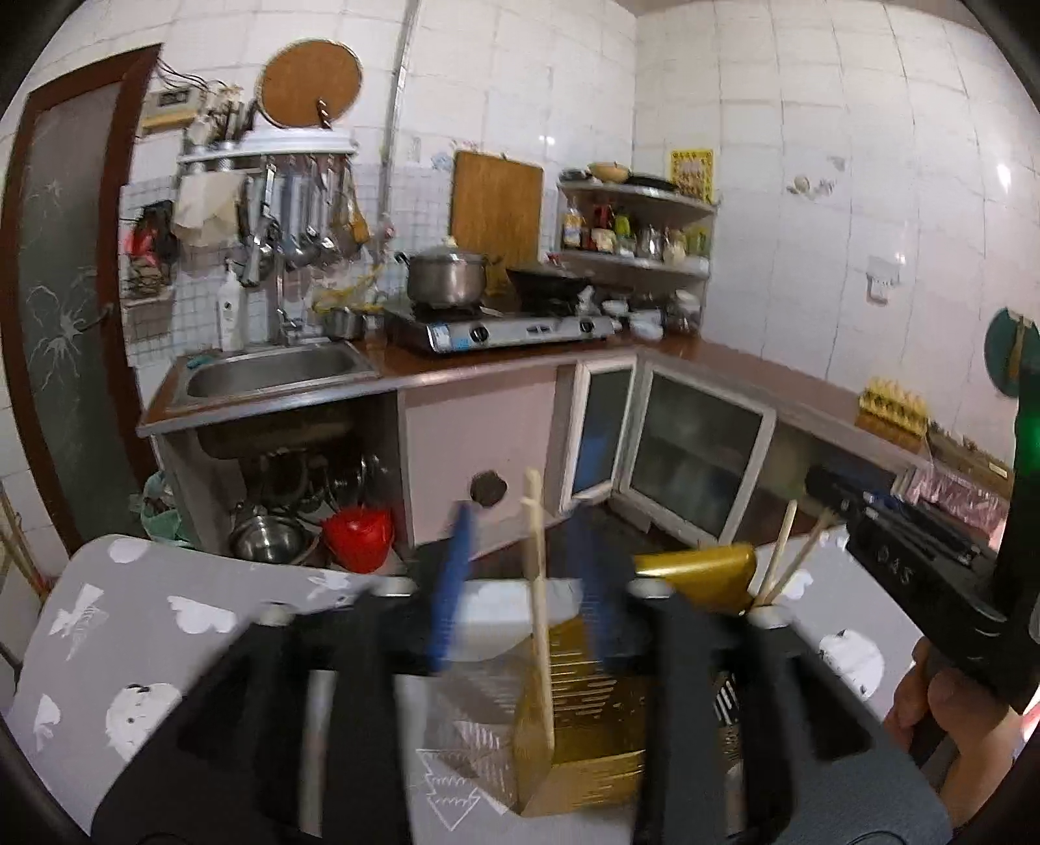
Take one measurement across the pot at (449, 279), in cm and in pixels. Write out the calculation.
Physical size ≈ 23.4 cm
Opposite edges: (406, 277), (486, 278)
Size in pixels = sqrt((486 - 406)^2 + (278 - 277)^2) = 80 px
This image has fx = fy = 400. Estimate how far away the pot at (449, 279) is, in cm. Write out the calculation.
Distance = focal length * physical size / size in pixels = 400 * 23.4 / 80 = 117.0 cm
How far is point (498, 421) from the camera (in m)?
1.20
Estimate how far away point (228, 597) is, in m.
0.27
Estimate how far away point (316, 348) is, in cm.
105.9
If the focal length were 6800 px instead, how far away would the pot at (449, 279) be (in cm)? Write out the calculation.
Distance = focal length * physical size / size in pixels = 6800 * 23.4 / 80 = 1989.0 cm
